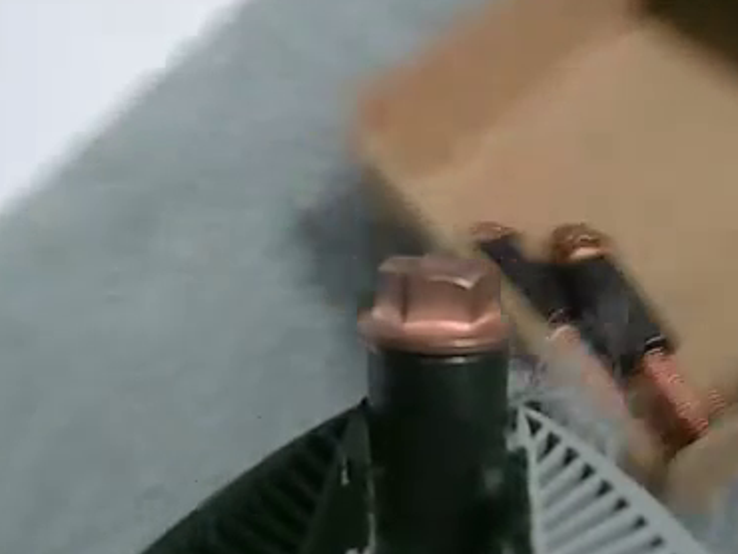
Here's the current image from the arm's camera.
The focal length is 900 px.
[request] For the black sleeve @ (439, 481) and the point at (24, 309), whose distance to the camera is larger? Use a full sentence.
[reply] When the black sleeve @ (439, 481) and the point at (24, 309) are compared by camera distance, the farther is the point at (24, 309).
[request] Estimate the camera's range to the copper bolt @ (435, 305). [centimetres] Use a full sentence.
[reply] From the lens, the copper bolt @ (435, 305) is about 12.1 cm away.
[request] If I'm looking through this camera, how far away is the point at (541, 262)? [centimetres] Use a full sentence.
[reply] Along the camera's viewing axis, the point at (541, 262) is 27.4 cm out.
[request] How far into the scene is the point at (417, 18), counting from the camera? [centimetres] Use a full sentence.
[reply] From the lens, the point at (417, 18) is about 38.4 cm away.
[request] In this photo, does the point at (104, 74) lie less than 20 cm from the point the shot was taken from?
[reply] no
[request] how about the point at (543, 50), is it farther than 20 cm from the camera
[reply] yes
